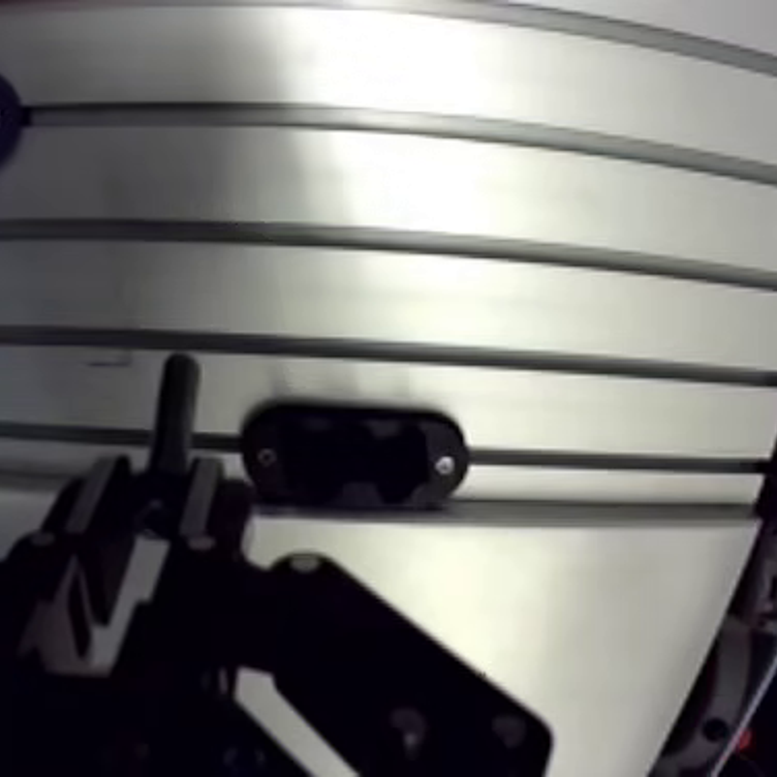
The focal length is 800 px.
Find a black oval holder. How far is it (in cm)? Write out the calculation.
Pixel: (354, 455)
Opposite edges: (240, 451), (469, 461)
Size in the image = √((469 − 240)² + (461 − 451)²) = 229 px
True size ≈ 10.5 cm
Distance = focal length × true size / size in the image = 800 × 10.5 / 229 = 36.7 cm
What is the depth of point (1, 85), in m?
0.291
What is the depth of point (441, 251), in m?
0.329
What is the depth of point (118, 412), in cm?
36.2
